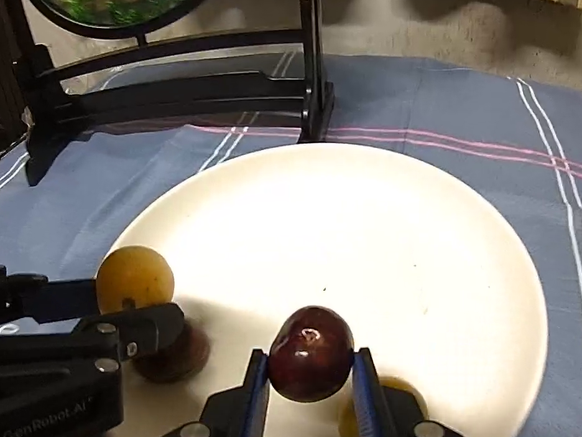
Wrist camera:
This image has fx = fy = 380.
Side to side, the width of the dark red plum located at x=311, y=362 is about 1.0 in.
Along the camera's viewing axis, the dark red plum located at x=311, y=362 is 4.2 in out.
